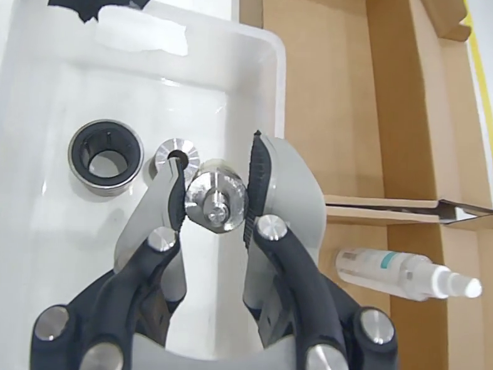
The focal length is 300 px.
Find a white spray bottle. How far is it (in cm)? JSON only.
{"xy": [404, 274], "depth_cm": 25.5}
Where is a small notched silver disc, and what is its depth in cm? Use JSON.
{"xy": [175, 147], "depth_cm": 25.3}
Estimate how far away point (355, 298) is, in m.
0.339
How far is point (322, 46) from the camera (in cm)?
39.4
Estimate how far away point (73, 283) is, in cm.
25.4
